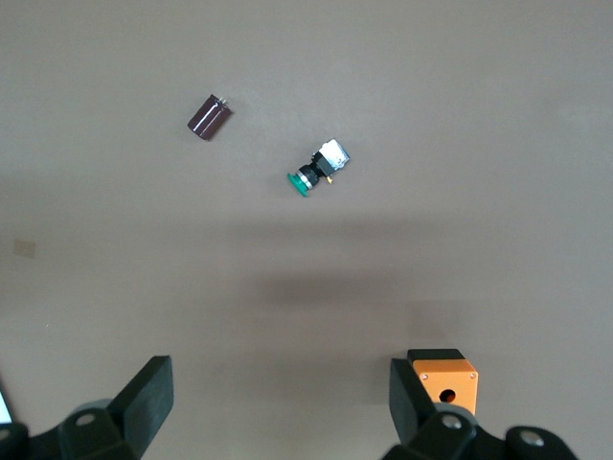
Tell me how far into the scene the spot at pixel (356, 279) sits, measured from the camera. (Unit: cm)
Around 52.5 centimeters.
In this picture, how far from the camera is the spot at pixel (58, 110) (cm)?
47.9 centimeters or so.
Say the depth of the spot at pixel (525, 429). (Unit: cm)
10.0 centimeters.
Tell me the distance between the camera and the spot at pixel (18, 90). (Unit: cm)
It's 47.5 centimeters away.
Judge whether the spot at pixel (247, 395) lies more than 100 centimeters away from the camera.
No.
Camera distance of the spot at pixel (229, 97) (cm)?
Estimated at 47.8 centimeters.
